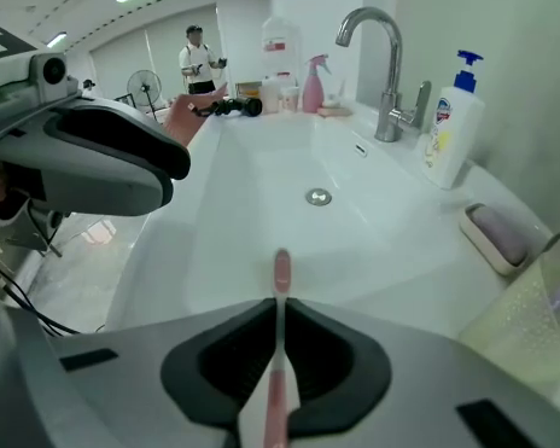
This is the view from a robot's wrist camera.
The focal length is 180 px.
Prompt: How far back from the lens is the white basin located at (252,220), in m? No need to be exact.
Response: 0.40 m

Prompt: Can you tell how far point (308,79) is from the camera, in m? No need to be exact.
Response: 0.54 m

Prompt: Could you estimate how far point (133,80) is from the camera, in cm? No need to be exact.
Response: 264 cm

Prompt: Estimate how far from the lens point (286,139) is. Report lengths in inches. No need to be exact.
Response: 24 in

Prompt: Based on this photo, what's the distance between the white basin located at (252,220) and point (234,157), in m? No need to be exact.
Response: 0.23 m

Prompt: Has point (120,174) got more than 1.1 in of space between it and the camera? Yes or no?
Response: yes

